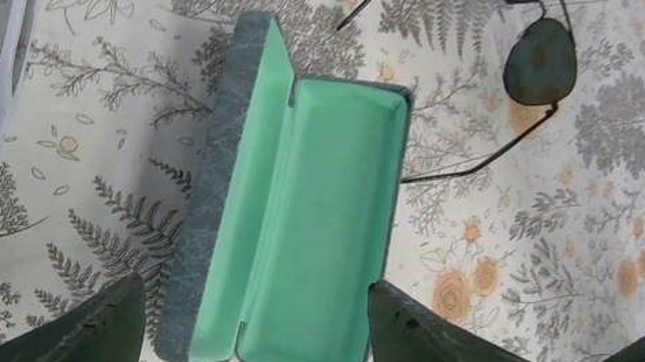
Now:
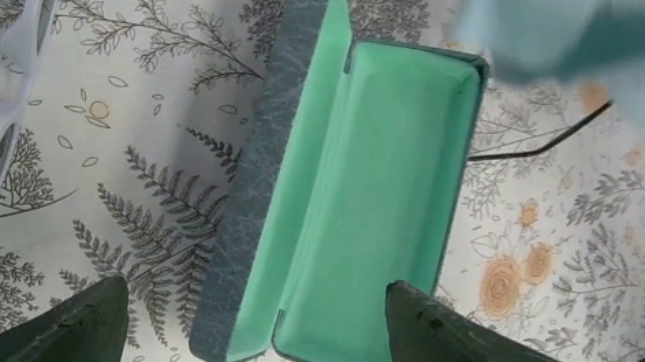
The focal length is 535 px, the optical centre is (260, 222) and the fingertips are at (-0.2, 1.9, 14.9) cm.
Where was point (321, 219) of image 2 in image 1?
[275, 237]
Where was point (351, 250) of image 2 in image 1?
[305, 265]
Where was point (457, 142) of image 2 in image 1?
[391, 163]
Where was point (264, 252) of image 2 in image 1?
[222, 266]
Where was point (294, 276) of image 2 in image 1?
[252, 290]
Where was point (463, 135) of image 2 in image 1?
[396, 157]
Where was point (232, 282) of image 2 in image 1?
[191, 287]
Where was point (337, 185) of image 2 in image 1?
[289, 207]
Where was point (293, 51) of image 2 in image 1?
[236, 85]
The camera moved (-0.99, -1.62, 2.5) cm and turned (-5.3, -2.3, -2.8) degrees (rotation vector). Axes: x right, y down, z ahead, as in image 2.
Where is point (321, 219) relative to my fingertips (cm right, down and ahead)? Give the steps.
In image 1: (275, 237)
Lens distortion: small
Without the rotation = (275, 237) rotated by (5.3, 2.3, 2.8) degrees = (297, 189)
Parallax in y = 189 - 219 = -30 px
Pixels from centre = 189 - 222 = -33 px
Depth = (focal length * move down - pixels from centre * move ahead) / parallax = (535 * (-1.62) - (-33) * 2.5) / (-30) = (-866.7 - (-82.5)) / (-30) = -784.2 / (-30) = 26.1 cm
Right of the camera = (x - centre x) * depth / focal length = (321 - 260) * 26.1 / 535 = 3.0 cm
Down from the camera = (y - centre y) * depth / focal length = (219 - 222) * 26.1 / 535 = -0.1 cm
Offset = (right, down, depth) - fingertips = (3.0, -0.1, 26.1) - (-0.2, 1.9, 14.9) = (3.2, -2.0, 11.2) cm
Between the fingers? no
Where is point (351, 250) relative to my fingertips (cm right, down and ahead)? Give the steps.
In image 1: (305, 265)
Lens distortion: small
Without the rotation = (305, 265) rotated by (5.3, 2.3, 2.8) degrees = (326, 218)
Parallax in y = 218 - 250 = -32 px
Pixels from centre = 218 - 222 = -4 px
Depth = (focal length * move down - pixels from centre * move ahead) / parallax = (535 * (-1.62) - (-4) * 2.5) / (-32) = (-866.7 - (-10)) / (-32) = -856.7 / (-32) = 26.8 cm
Right of the camera = (x - centre x) * depth / focal length = (351 - 260) * 26.8 / 535 = 4.6 cm
Down from the camera = (y - centre y) * depth / focal length = (250 - 222) * 26.8 / 535 = 1.4 cm
Offset = (right, down, depth) - fingertips = (4.6, 1.4, 26.8) - (-0.2, 1.9, 14.9) = (4.8, -0.5, 11.9) cm
Between the fingers? no
